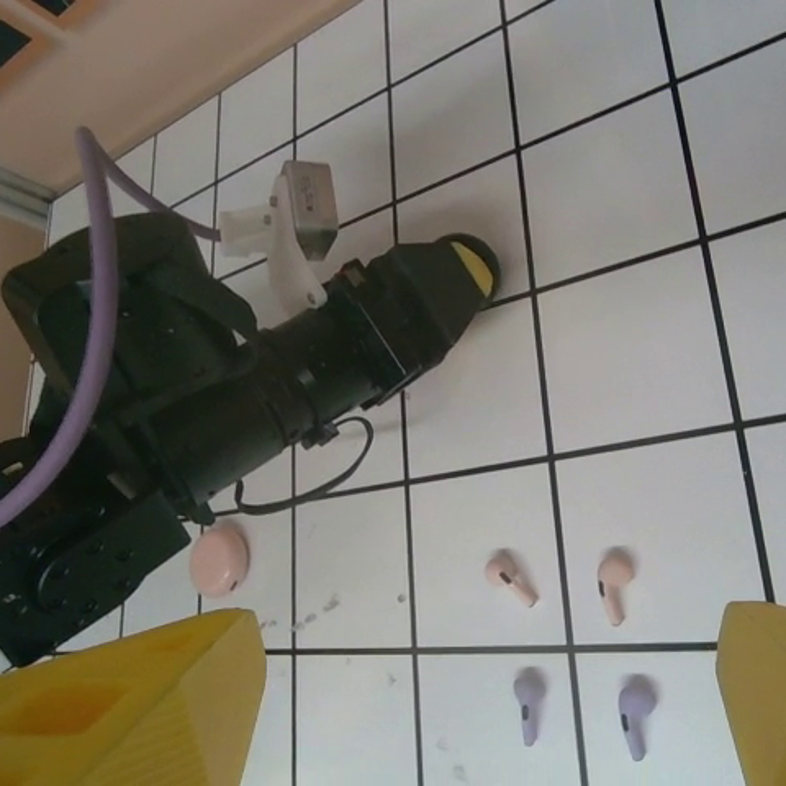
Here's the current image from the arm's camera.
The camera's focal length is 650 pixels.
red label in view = no
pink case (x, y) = (221, 559)
